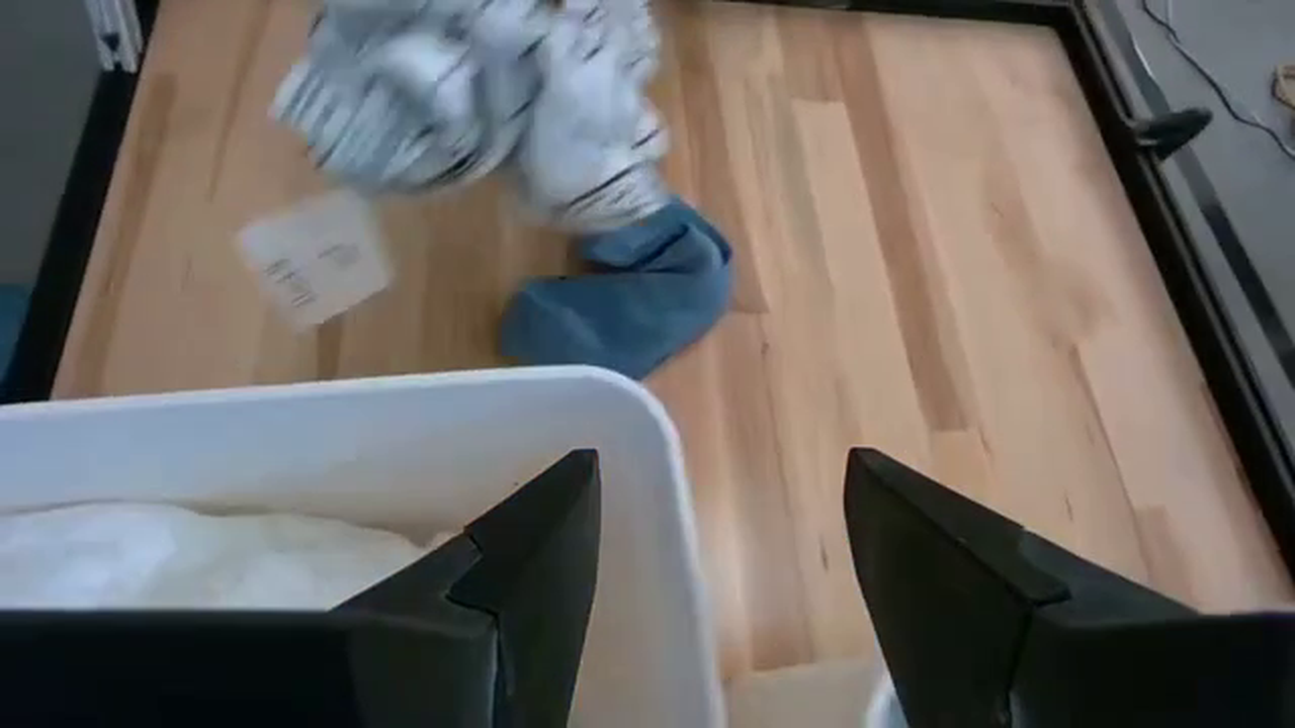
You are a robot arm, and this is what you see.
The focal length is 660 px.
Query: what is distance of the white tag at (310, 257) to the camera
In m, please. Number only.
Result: 0.39
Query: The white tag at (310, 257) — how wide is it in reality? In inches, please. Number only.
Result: 3
